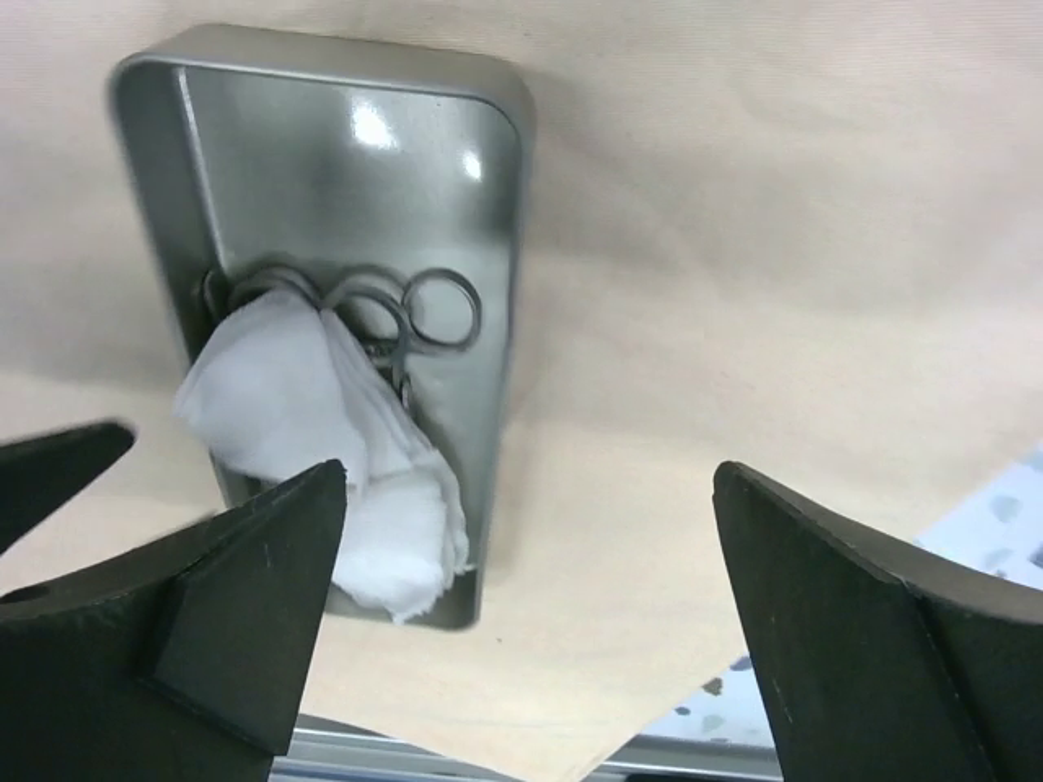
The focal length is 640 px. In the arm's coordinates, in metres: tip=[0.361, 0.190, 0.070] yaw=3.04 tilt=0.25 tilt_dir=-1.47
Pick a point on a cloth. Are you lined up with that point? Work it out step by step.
Cloth: at (784, 277)
Spot straight below the gripper: (540, 346)
Error right in the image ~ 0.068 m
Error up in the image ~ 0.026 m
Image right, in the arm's axes = (cos(yaw), sin(yaw)) = (cos(3.04), sin(3.04)) = (-0.995, 0.101)
Image up, in the arm's axes = (-sin(yaw), cos(yaw)) = (-0.101, -0.995)
Move = error right * image right + error up * image up = 0.068 * (-0.995, 0.101) + 0.026 * (-0.101, -0.995) = (-0.070, -0.019) m
Goal = tip + move = (0.361, 0.190) + (-0.070, -0.019) = (0.291, 0.171) m
Length of the move = sqrt((-0.070)**2 + (-0.019)**2) = 0.073 m
Lined up (within 0.02 m)? 0.073 >= 0.02, so no
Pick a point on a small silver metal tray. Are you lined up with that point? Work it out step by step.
Small silver metal tray: at (328, 153)
Spot straight below the gripper: (540, 346)
Error right in the image ~ -0.054 m
Error up in the image ~ 0.058 m
Image right, in the arm's axes = (cos(yaw), sin(yaw)) = (cos(3.04), sin(3.04)) = (-0.995, 0.101)
Image up, in the arm's axes = (-sin(yaw), cos(yaw)) = (-0.101, -0.995)
Move = error right * image right + error up * image up = -0.054 * (-0.995, 0.101) + 0.058 * (-0.101, -0.995) = (0.048, -0.063) m
Goal = tip + move = (0.361, 0.190) + (0.048, -0.063) = (0.409, 0.127) m
Length of the move = sqrt(0.048**2 + (-0.063)**2) = 0.079 m
Lined up (within 0.02 m)? 0.079 >= 0.02, so no
